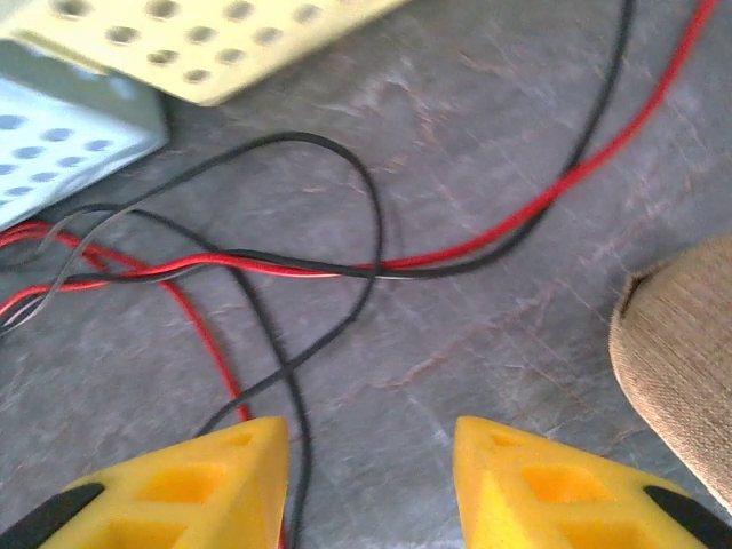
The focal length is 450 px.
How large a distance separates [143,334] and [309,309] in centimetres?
7.9

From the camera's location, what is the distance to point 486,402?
0.145m

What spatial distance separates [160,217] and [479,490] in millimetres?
155

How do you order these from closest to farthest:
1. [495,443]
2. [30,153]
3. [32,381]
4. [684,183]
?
[495,443], [684,183], [30,153], [32,381]

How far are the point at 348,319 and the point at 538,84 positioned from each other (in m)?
0.100

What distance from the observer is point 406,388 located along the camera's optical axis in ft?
0.504

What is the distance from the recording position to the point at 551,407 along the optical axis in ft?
0.456

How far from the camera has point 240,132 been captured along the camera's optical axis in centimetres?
17.5

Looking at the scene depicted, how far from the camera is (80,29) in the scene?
110 millimetres

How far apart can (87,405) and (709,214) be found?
0.813 ft

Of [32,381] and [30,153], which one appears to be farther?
[32,381]

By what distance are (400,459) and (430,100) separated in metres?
0.124

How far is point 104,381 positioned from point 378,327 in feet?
0.425

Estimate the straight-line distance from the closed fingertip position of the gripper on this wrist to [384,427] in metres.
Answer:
0.066

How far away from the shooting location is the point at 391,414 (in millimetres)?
155

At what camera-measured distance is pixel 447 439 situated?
14.9cm

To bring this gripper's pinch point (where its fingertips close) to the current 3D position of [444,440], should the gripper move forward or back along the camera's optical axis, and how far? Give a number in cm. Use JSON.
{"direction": "forward", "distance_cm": 5.6}

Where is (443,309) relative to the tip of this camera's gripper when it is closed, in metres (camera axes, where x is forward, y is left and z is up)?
(0.057, -0.024, 0.022)

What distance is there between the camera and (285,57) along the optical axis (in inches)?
6.31

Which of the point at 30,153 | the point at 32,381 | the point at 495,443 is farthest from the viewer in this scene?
the point at 32,381

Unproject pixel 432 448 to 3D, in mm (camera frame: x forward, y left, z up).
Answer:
(150, -21, -60)

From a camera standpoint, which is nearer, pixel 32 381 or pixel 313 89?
pixel 313 89

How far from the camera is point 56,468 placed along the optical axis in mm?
205

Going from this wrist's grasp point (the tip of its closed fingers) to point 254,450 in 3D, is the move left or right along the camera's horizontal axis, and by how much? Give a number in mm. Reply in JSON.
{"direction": "left", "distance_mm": 20}

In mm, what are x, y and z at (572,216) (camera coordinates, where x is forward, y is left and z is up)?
(138, -62, 17)

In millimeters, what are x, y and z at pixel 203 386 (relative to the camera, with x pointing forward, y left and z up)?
(180, 68, -47)

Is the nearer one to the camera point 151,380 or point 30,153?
point 30,153
